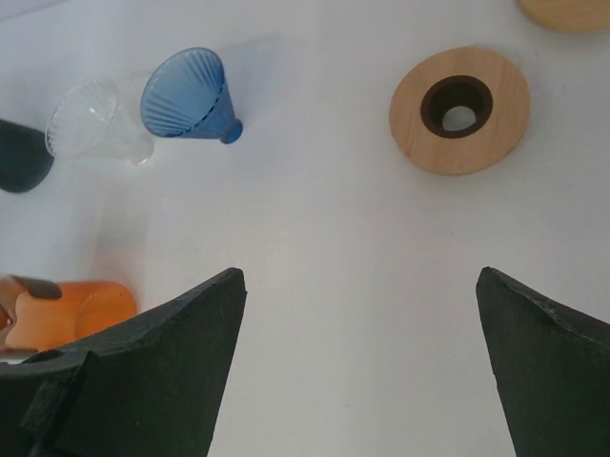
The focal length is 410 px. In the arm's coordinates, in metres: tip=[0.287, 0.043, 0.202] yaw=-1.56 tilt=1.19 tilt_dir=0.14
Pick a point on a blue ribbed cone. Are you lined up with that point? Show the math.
Blue ribbed cone: pixel (186, 105)
Where the gripper would land if lowered vertically: (437, 315)
Offset right in the image ≈ -0.233 m
Offset up in the image ≈ 0.208 m
Image right, in the arm's axes = (cos(yaw), sin(yaw)) = (cos(-1.56), sin(-1.56)) = (0.011, -1.000)
Image up, in the arm's axes = (-sin(yaw), cos(yaw)) = (1.000, 0.011)
Move = offset right × image right + offset up × image up = -0.233 × (0.011, -1.000) + 0.208 × (1.000, 0.011) = (0.205, 0.235) m
Goal = tip + move = (0.287, 0.043) + (0.205, 0.235) = (0.492, 0.278) m
Distance to move = √(0.205² + 0.235²) = 0.312 m
Lined up (within 0.02 m)? 0.312 ≥ 0.02, so no
